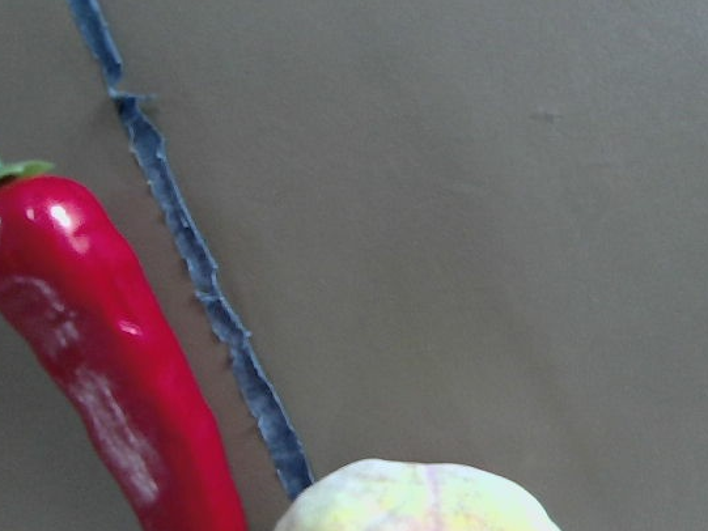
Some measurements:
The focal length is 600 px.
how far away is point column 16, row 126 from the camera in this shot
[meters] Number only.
0.177

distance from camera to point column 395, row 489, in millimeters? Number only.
145

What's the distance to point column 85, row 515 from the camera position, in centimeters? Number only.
18.4

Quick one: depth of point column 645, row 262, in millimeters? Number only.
173

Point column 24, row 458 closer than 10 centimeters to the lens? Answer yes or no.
no

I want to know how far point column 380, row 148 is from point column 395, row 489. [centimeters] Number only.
9.1

